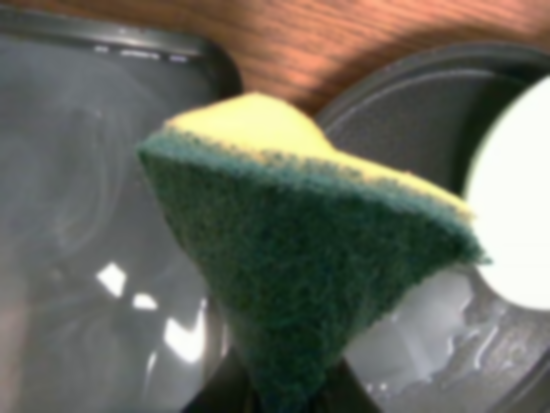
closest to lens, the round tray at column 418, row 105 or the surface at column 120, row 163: the surface at column 120, row 163
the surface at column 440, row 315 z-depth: 30.0 cm
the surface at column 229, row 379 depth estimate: 6.4 cm
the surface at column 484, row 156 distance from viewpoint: 25.6 cm
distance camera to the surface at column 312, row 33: 22.6 cm
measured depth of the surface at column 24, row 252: 21.5 cm
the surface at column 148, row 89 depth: 20.9 cm
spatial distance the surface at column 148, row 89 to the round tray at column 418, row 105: 17.2 cm
